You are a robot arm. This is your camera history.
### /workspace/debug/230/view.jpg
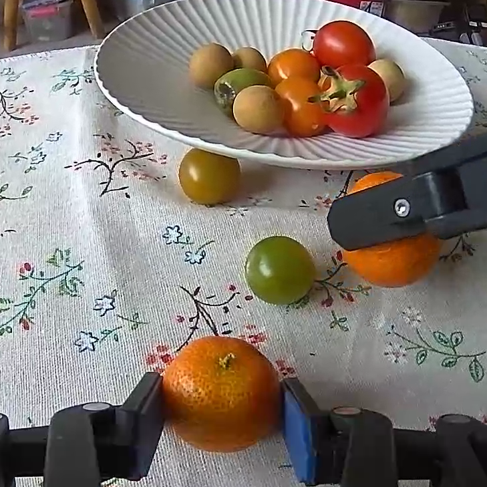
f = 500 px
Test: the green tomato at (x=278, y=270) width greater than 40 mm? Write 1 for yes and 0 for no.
0
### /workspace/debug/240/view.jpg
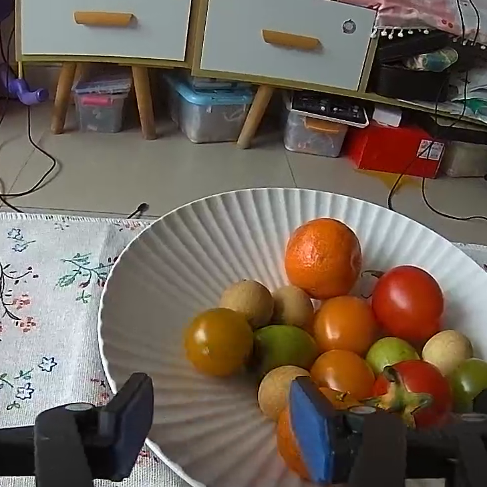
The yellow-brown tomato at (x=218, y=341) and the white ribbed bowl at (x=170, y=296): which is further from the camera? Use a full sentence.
Comparing how far the yellow-brown tomato at (x=218, y=341) and the white ribbed bowl at (x=170, y=296) are from the camera, the farther is the white ribbed bowl.
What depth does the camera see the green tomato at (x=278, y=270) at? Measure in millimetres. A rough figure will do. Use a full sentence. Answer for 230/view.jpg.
The green tomato at (x=278, y=270) is at a depth of 184 mm.
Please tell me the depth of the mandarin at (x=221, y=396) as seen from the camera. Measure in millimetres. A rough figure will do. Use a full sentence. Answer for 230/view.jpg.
The camera is separated from the mandarin at (x=221, y=396) by 130 mm.
